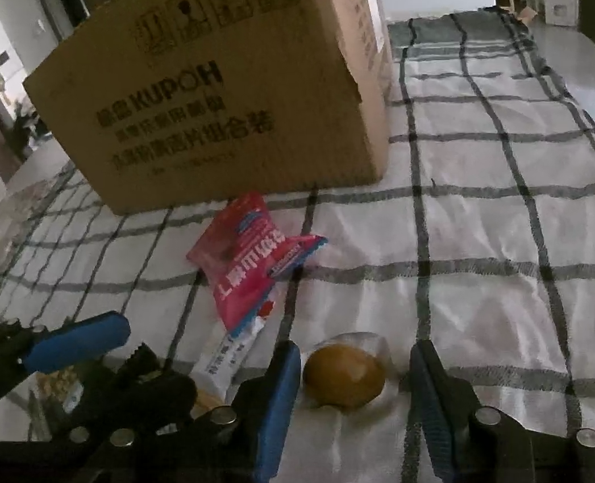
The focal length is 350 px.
Point to the round brown bun. 344,375
Point to a cardboard box. 236,91
Point to a red packet. 248,256
depth from camera for the checked counter at 492,216 Roughly 148 mm.
I need to know which is nearer the camera, point 425,337 or point 360,269. Point 425,337.
